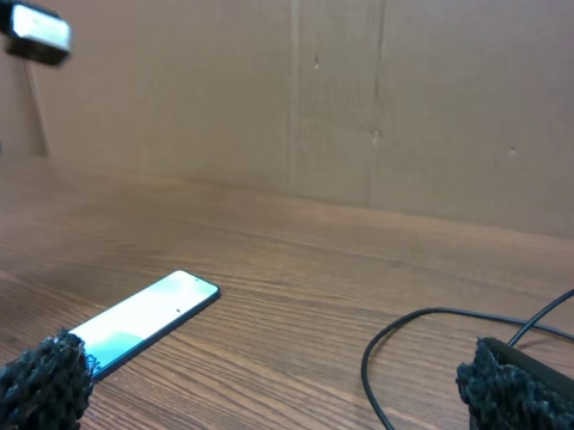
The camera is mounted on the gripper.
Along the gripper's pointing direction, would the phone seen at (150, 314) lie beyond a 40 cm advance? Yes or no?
no
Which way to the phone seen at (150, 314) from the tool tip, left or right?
left
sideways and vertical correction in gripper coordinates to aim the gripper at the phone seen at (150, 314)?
14.1 cm left, 18.8 cm down
